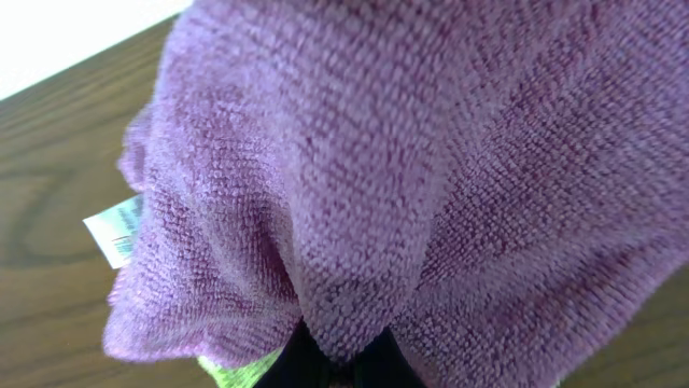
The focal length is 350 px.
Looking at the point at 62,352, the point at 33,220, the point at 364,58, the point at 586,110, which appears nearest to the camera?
the point at 364,58

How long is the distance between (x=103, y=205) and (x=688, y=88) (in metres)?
0.208

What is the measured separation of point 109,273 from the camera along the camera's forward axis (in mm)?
143

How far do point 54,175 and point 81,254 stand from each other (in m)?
0.046

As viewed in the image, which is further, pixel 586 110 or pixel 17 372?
pixel 17 372

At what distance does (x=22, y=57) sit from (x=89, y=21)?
0.046 metres

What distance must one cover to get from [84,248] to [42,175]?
50 millimetres

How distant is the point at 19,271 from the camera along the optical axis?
0.157 metres

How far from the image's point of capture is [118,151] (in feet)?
0.516

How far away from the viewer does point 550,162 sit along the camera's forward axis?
0.094 meters

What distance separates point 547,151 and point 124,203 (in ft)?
0.518

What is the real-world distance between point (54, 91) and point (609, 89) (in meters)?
0.240

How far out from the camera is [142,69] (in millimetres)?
166

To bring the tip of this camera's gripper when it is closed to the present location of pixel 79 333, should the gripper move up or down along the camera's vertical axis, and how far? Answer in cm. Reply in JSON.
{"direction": "down", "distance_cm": 2.2}

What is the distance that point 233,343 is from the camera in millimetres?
107

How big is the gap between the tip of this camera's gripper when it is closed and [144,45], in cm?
16.2

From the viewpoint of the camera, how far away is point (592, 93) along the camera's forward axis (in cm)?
9.1

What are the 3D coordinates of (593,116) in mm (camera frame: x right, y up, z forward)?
(67, 20, 92)

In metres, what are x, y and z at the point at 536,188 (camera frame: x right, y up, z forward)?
(0.053, 0.001, 0.095)

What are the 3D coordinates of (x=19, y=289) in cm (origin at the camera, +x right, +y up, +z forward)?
(-14.3, -4.3, 15.4)

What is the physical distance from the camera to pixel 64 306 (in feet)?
0.476

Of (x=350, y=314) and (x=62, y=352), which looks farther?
(x=62, y=352)

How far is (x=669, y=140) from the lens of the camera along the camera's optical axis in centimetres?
9.2

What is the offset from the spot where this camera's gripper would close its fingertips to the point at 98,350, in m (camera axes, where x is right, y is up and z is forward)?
(-0.095, -0.027, 0.041)

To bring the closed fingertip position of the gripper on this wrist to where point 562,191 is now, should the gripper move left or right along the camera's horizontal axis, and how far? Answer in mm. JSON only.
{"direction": "right", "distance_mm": 61}

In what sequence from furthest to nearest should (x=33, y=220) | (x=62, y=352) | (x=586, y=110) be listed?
(x=33, y=220) > (x=62, y=352) > (x=586, y=110)

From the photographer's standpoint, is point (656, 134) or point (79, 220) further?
point (79, 220)
